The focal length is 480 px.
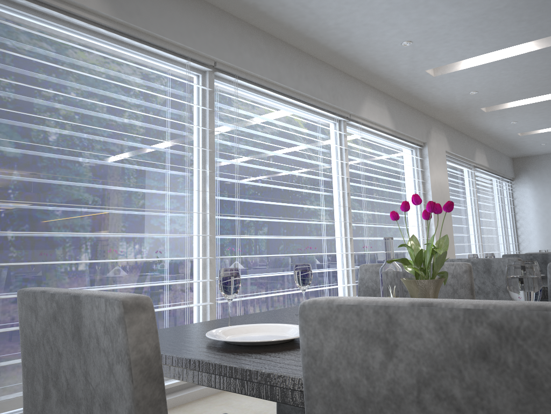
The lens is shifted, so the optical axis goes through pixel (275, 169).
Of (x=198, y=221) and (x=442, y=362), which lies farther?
(x=198, y=221)

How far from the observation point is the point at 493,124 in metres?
6.65

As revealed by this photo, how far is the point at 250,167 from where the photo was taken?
3.59 m

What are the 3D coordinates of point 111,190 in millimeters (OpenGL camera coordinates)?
(-918, -118, -2666)

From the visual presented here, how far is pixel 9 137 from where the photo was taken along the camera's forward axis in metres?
2.28

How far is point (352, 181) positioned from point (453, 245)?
228 cm

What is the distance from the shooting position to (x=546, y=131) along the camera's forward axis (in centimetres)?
719

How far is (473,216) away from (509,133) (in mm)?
1383

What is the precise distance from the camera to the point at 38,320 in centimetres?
72

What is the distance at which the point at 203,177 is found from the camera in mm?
3158

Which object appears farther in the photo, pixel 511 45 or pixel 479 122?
pixel 479 122

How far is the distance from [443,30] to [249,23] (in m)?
1.54

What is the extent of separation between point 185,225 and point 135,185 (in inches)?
15.5

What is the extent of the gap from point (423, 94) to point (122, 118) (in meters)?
3.61

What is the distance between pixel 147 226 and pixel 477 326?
2.63m

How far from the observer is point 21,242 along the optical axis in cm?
226

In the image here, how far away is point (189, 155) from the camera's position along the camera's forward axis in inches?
118

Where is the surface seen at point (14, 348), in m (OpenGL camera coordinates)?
(-1.19, -0.82, -2.18)

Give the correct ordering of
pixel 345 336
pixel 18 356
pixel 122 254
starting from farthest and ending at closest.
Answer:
1. pixel 122 254
2. pixel 18 356
3. pixel 345 336

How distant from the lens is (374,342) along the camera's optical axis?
41 cm

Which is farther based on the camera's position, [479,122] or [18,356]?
[479,122]

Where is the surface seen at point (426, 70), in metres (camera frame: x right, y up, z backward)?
(1.48, 0.96, -4.64)

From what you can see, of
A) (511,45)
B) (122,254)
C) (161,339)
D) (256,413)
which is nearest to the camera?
(161,339)
